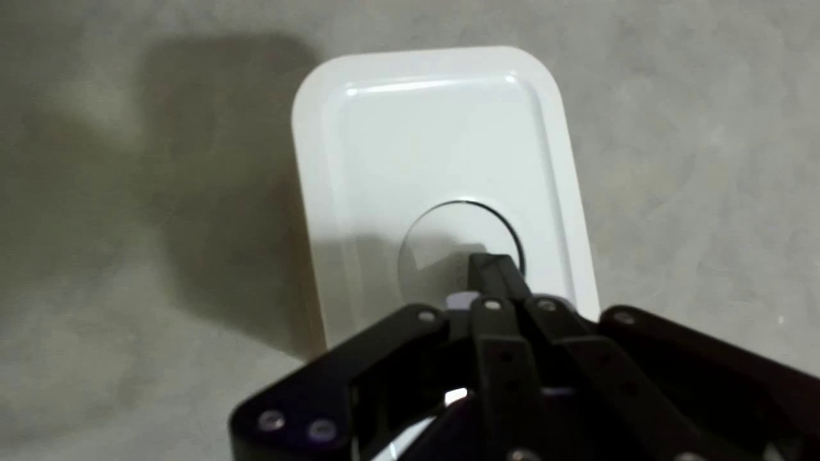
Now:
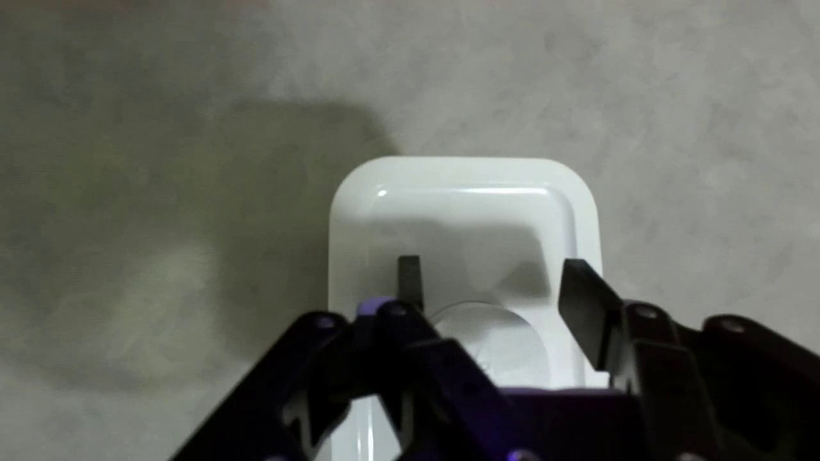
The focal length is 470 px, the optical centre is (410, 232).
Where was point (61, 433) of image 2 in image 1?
out of view
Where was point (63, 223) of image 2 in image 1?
out of view
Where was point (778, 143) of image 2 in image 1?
[678, 56]
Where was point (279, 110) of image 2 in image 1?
[174, 45]
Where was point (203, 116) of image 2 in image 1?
[82, 56]
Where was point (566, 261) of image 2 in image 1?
moved
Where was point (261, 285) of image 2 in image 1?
[181, 241]
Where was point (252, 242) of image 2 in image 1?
[164, 195]
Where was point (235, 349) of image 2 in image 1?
[161, 313]
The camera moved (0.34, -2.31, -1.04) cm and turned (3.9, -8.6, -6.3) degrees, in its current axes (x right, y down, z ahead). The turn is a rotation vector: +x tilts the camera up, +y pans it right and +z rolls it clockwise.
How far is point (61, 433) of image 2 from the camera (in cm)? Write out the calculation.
Same point in image 1: out of view, so can't triangulate
Depth ≈ 29.4 cm
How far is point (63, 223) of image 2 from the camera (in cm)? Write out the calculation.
Same point in image 1: out of view, so can't triangulate
Depth ≈ 30.2 cm
